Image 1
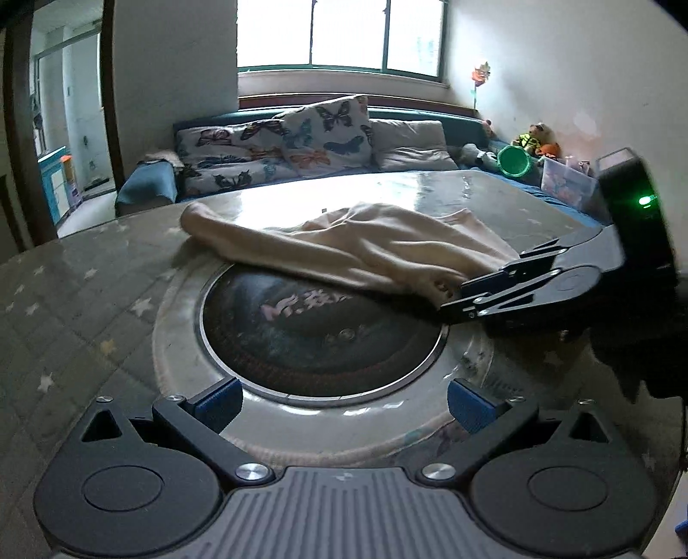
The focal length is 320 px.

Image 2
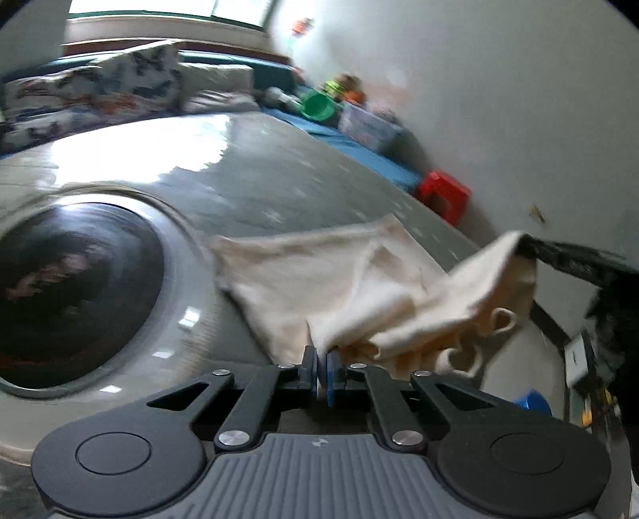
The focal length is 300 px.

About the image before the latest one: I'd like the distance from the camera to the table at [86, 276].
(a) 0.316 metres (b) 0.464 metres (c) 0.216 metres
a

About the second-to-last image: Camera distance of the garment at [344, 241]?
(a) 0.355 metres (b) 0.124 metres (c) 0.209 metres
a

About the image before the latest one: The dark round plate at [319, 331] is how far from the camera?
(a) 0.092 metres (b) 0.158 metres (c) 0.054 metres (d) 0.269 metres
d

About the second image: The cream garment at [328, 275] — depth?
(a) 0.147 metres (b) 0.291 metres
b

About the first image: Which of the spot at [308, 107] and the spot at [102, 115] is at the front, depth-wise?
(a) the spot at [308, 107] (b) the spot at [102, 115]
a

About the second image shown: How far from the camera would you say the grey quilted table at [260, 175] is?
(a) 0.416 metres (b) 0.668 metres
a

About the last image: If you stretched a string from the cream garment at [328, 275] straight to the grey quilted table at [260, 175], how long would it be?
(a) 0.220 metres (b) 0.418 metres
a

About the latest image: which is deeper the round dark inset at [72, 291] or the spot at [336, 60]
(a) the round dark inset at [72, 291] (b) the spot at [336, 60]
b

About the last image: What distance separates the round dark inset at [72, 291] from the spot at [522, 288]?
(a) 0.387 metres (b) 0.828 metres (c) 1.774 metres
a

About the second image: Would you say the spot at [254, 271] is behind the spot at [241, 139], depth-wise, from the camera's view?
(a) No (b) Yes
a

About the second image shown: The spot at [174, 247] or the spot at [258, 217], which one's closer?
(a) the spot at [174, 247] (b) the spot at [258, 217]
a

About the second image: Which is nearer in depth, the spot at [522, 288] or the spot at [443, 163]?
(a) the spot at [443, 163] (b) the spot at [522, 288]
b

